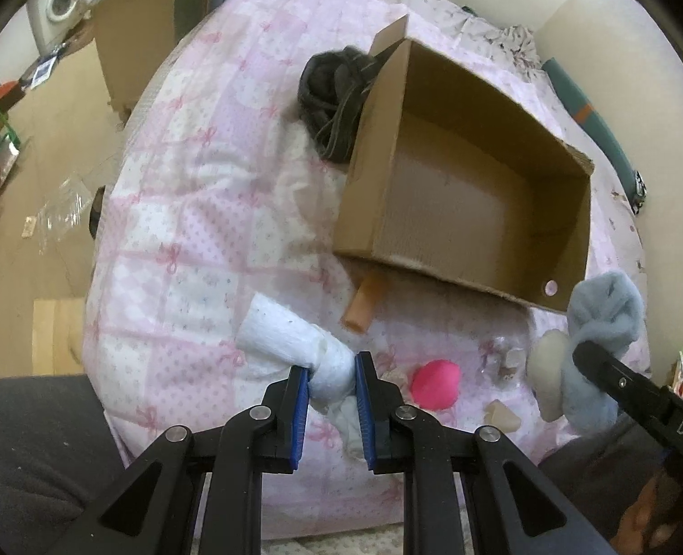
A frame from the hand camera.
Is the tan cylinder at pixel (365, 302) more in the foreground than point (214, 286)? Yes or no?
No

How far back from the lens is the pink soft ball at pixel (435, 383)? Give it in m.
0.212 metres

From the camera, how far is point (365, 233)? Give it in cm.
17.3 centimetres

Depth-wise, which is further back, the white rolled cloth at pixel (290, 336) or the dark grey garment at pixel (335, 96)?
The dark grey garment

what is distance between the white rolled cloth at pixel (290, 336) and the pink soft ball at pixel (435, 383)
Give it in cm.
16.0 centimetres

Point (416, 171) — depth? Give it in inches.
10.7 inches

